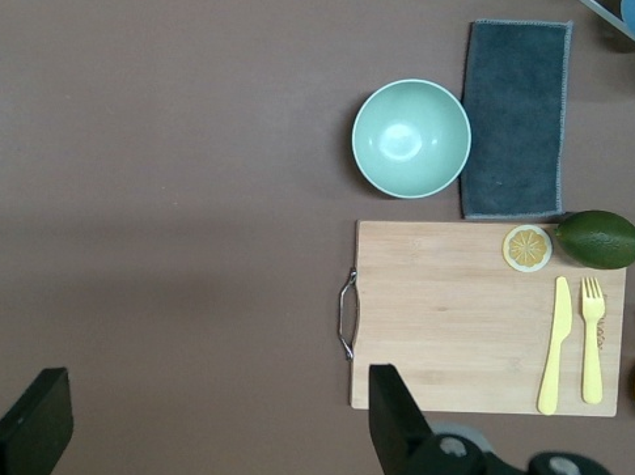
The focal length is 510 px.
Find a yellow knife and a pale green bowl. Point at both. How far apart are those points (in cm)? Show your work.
Yellow knife: at (561, 327), depth: about 61.5 cm
Pale green bowl: at (413, 124), depth: about 60.0 cm
Gap across the image: about 31.0 cm
Depth gap = 61.5 - 60.0 = 1.5 cm
Distance = sqrt(gap across the image^2 + depth gap^2) = sqrt(31.0^2 + 1.5^2) = 31.0 cm
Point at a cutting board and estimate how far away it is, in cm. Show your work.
Position in the image: (451, 314)
Opposite edges: (359, 312), (620, 323)
Apparent span = sqrt((620 - 359)^2 + (323 - 312)^2) = 261 px
Physical span: about 32.2 cm
Depth = focal length * physical span / apparent span = 510 * 32.2 / 261 = 62.9 cm
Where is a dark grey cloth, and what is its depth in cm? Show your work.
Position in the image: (517, 59)
Opposite edges: (509, 217), (519, 21)
Apparent span = sqrt((519 - 509)^2 + (217 - 21)^2) = 196 px
Physical span: about 23.5 cm
Depth = focal length * physical span / apparent span = 510 * 23.5 / 196 = 61.1 cm
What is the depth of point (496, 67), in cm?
60.2
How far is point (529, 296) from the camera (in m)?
0.615
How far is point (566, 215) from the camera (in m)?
0.616
